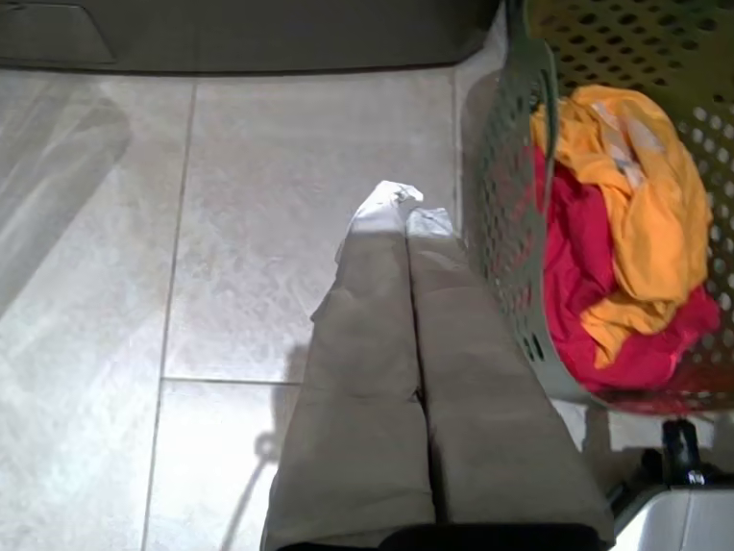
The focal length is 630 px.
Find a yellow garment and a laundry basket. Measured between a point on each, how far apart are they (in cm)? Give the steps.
Yellow garment: pixel (620, 148), depth: about 63.2 cm
Laundry basket: pixel (714, 21), depth: about 59.4 cm
Gap in the image plane: about 13.7 cm
Depth gap = 63.2 - 59.4 = 3.8 cm
Total distance = sqrt(gap in the image plane^2 + depth gap^2) = sqrt(13.7^2 + 3.8^2) = 14.2 cm
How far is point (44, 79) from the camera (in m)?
0.804
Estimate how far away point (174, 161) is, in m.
0.778
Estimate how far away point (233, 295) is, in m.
0.734
